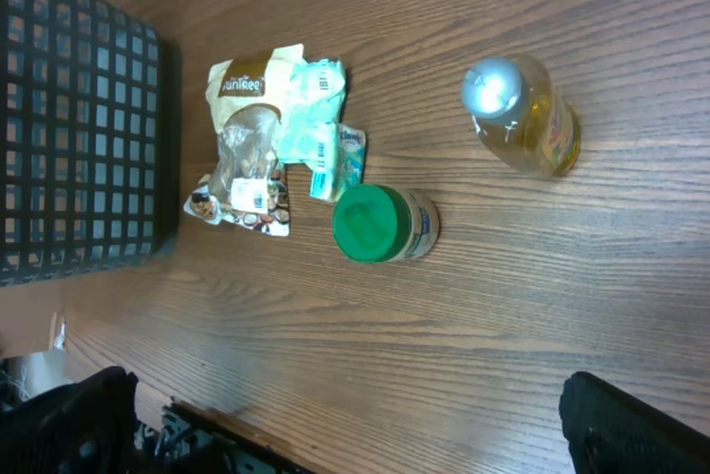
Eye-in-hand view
Prompt: In which lateral direction, left or right, does the bottle at pixel (525, 119) sit relative to the gripper?
Response: Right

Prompt: If the hand keeps moving straight where it points, how far until the fingertips are level with the bottle at pixel (525, 119) (centimetres)?
Response: About 16.5 centimetres

